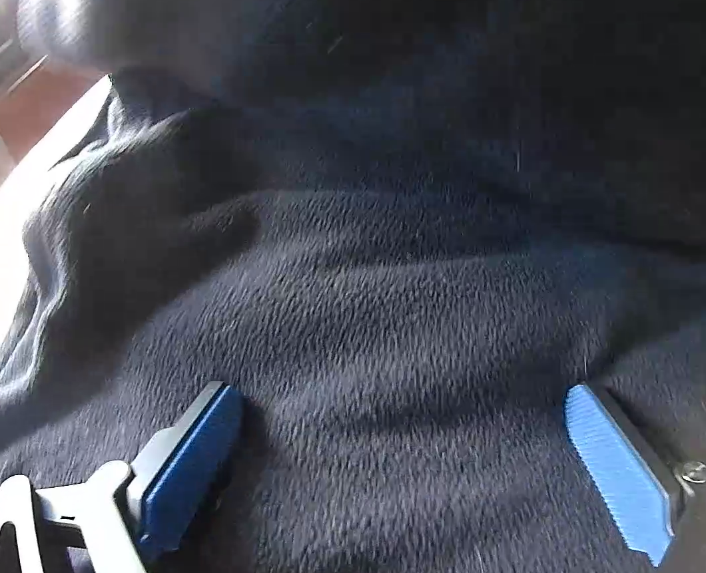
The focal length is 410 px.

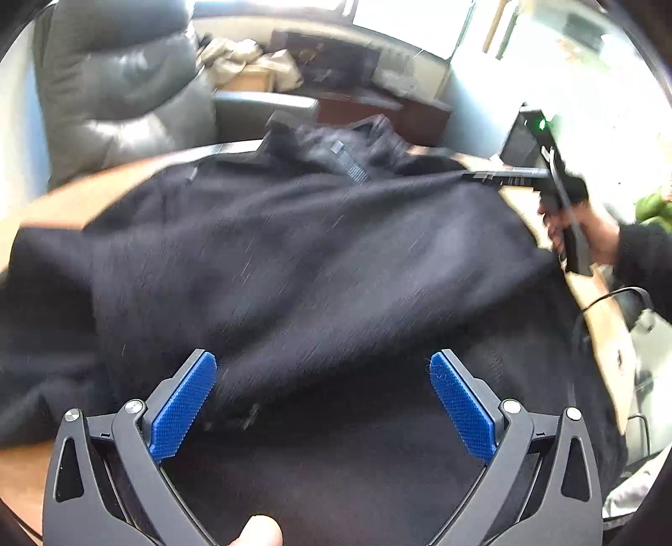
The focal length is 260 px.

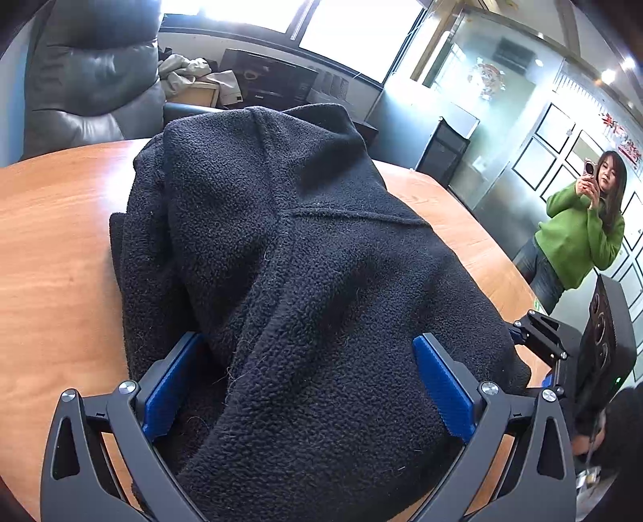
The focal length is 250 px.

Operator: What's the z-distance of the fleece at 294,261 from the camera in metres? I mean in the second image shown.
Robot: 0.161 m.
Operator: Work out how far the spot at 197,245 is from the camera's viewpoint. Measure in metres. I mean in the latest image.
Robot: 0.097 m.
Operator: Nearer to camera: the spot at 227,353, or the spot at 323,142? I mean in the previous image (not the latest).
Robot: The spot at 227,353.
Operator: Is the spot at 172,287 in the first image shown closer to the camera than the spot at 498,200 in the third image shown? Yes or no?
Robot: Yes.
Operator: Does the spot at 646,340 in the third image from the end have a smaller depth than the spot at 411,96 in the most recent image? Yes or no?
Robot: Yes.
